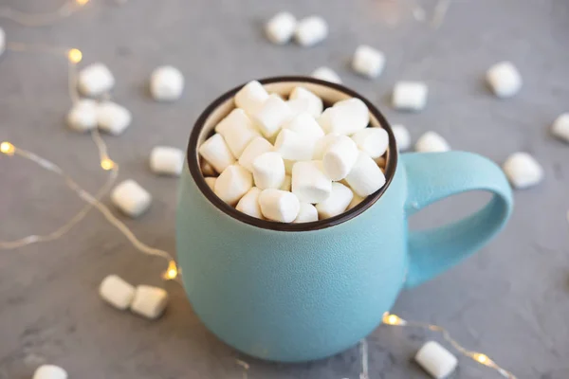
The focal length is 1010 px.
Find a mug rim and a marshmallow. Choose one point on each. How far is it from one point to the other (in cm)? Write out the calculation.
Mug rim: pixel (275, 224), depth ≈ 34.9 cm
Marshmallow: pixel (345, 117), depth ≈ 37.3 cm
Difference across the image ≈ 4.6 cm
Depth difference = 37.3 - 34.9 = 2.4 cm
Straight-line distance = √(difference across the image² + depth difference²) = √(4.6² + 2.4²) = 5.2 cm
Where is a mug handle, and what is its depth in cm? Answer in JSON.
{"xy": [442, 186], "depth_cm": 37.6}
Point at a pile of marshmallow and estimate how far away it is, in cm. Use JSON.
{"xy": [294, 155], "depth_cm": 36.4}
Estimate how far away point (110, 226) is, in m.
0.471
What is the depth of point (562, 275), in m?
0.456
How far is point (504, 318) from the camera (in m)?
0.442
